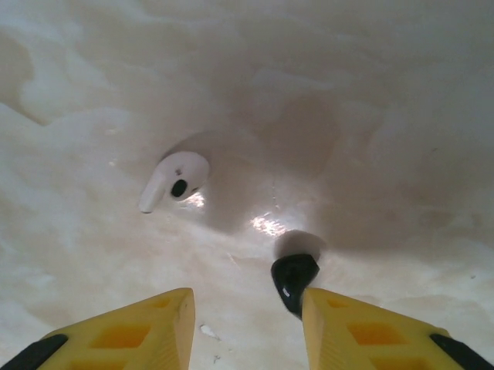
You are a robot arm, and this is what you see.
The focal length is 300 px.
1. Looking at the image, is the white earbud situated on the gripper's left or right?
left
2. Approach-axis distance from fingertips to the white earbud, please.
11 millimetres
